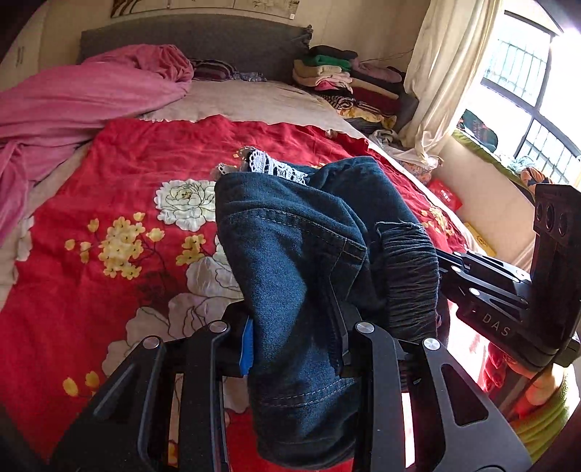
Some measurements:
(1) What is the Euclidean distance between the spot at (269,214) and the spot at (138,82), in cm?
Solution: About 75.2 cm.
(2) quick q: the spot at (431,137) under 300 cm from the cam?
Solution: Yes.
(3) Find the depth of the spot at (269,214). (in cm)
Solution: About 11.5 cm.
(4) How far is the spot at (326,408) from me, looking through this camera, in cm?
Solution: About 8.2 cm.
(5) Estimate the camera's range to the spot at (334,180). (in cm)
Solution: About 19.8 cm.
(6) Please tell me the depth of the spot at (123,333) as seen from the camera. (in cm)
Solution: About 14.9 cm.
